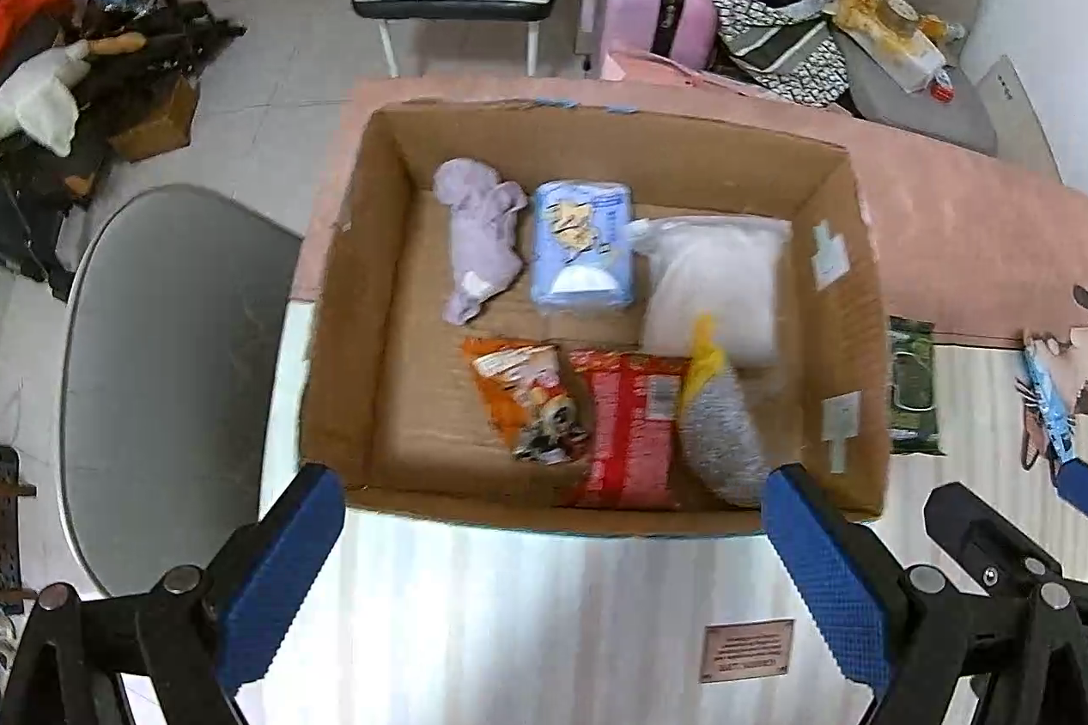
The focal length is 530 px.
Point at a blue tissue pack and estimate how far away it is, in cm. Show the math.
Position in the image: (583, 252)
Edge pixels: (531, 245), (631, 245)
Size in the image = 631 - 531 = 100 px
True size ≈ 7.2 cm
Depth = focal length * true size / size in the image = 530 * 7.2 / 100 = 38.2 cm
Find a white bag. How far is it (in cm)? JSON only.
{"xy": [716, 282], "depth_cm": 33.7}
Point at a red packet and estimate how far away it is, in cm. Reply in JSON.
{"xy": [629, 429], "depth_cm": 32.7}
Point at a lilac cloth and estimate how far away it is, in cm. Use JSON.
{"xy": [480, 239], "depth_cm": 36.0}
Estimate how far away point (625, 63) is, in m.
0.93
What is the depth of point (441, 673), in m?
0.32
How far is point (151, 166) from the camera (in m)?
1.30
